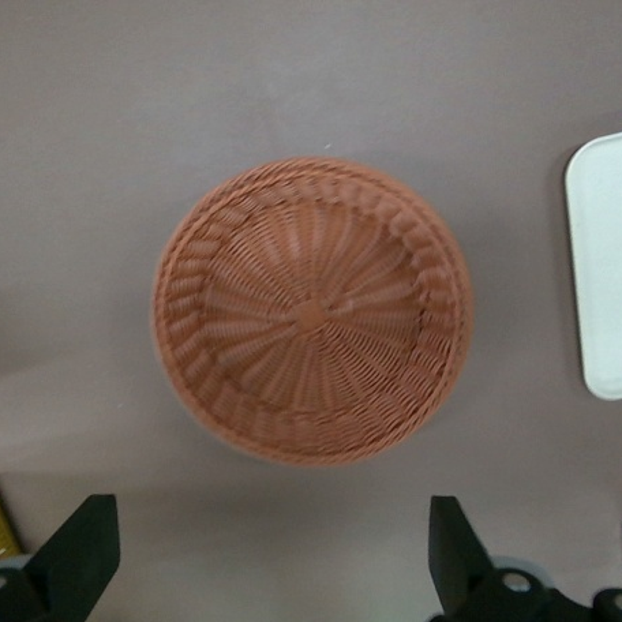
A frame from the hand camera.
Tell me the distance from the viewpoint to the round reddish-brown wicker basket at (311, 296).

518 mm

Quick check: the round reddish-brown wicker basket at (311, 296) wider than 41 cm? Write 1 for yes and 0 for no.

0

